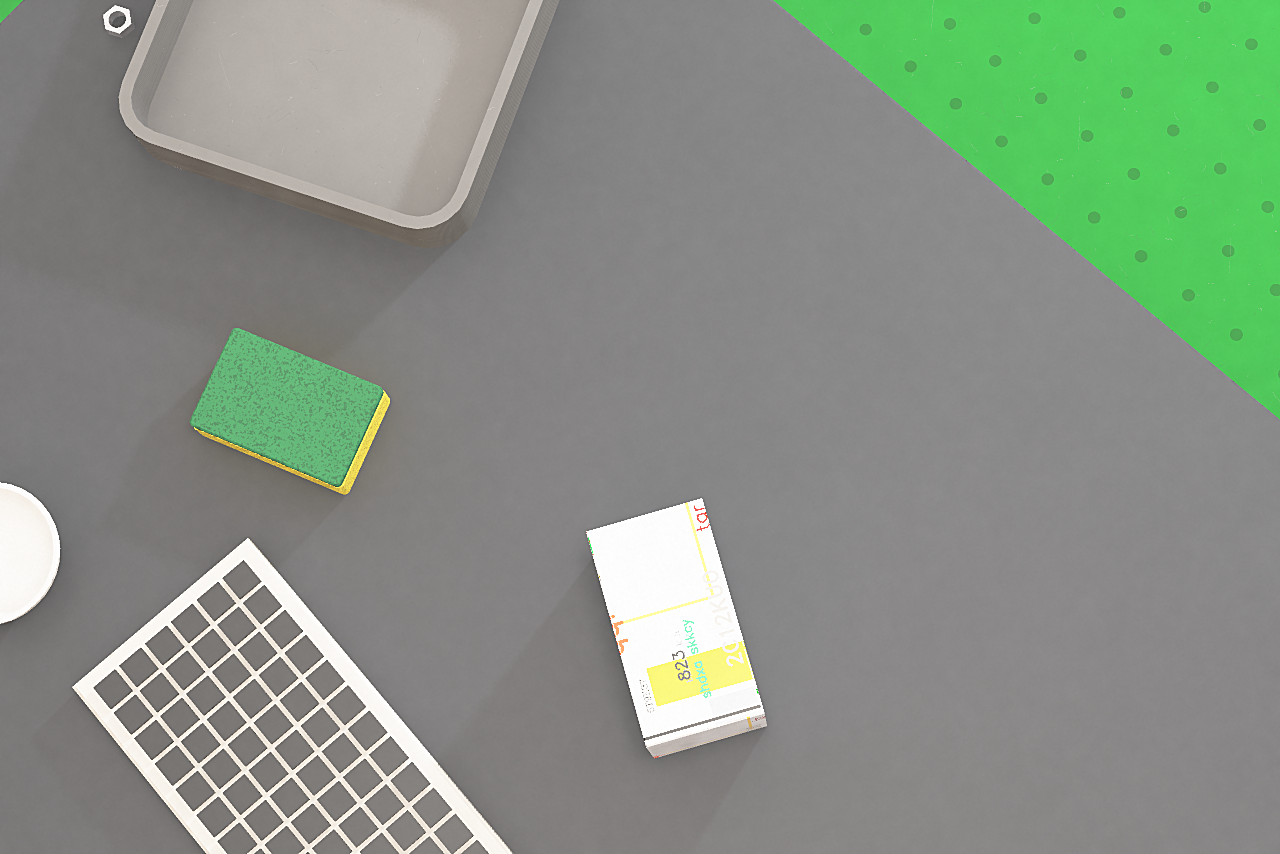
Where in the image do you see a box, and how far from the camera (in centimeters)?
(676, 629), 138.9 centimeters

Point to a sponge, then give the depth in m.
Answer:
[290, 410], 1.472 m

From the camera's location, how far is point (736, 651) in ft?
4.543

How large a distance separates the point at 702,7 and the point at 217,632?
1.532ft

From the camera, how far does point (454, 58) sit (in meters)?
1.538

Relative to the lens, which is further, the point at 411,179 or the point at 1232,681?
the point at 411,179

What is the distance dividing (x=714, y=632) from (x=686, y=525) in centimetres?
6.1

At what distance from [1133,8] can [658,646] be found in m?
1.285

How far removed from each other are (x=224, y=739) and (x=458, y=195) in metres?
0.337

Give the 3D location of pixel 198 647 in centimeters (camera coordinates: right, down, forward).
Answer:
(-25.0, 12.5, 145.9)

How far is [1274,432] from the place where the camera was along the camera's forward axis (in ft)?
4.789

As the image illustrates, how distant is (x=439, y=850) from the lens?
4.675 feet

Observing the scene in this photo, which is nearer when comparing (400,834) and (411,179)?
(400,834)

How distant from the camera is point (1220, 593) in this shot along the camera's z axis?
1442 millimetres

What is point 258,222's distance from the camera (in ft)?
5.014

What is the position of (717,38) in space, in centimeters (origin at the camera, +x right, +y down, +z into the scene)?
(4.6, -23.2, 153.3)

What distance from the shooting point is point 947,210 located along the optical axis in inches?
59.08

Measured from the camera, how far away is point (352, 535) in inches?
58.42
